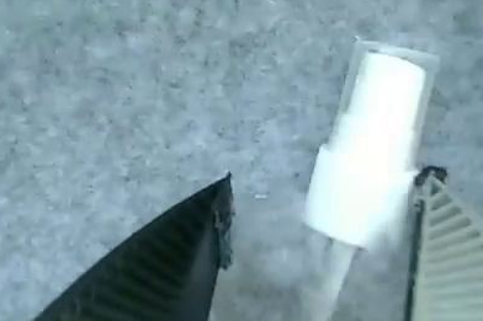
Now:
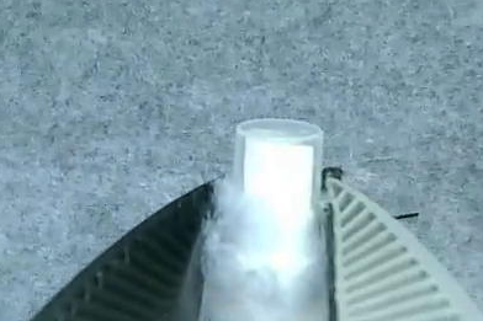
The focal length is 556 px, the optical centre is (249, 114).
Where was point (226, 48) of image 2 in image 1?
out of view
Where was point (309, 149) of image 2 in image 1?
moved
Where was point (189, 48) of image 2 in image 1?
out of view
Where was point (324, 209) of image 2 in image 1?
moved
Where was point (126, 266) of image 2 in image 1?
on the gripper
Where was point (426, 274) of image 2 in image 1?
on the gripper
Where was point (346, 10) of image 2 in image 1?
[33, 149]
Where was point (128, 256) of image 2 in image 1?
on the gripper
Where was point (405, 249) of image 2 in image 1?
on the gripper
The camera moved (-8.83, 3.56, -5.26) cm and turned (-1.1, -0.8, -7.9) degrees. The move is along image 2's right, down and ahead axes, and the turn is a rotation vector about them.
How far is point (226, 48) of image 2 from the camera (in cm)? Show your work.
Same point in image 1: out of view, so can't triangulate
Depth by eye ~ 20.7 cm
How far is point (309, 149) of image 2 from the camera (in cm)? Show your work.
Same point in image 1: it moved, so can't triangulate
Depth by eye ~ 12.5 cm
